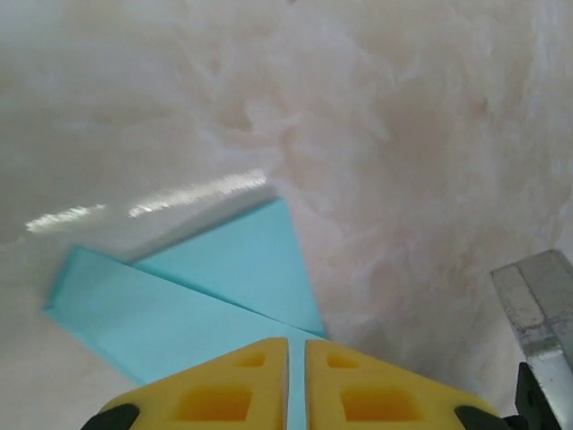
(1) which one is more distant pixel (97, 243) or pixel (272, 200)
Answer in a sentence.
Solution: Comparing pixel (97, 243) with pixel (272, 200), the object at greater depth is pixel (272, 200).
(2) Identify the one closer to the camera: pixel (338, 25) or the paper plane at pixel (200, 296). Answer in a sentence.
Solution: Comparing pixel (338, 25) with the paper plane at pixel (200, 296), the nearer to the camera is the paper plane at pixel (200, 296).
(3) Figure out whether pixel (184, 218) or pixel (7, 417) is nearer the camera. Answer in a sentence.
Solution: Out of pixel (7, 417) and pixel (184, 218), closest to the camera is pixel (7, 417).
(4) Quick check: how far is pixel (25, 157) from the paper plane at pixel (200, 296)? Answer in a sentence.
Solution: The vector from pixel (25, 157) to the paper plane at pixel (200, 296) has a length of 6.3 cm.
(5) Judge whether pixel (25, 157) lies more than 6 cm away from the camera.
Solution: yes
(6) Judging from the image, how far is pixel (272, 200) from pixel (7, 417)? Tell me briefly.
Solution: From pixel (272, 200) to pixel (7, 417) it is 9.5 cm.
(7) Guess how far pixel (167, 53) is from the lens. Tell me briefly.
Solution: Pixel (167, 53) appears at a camera distance of 13.1 cm.
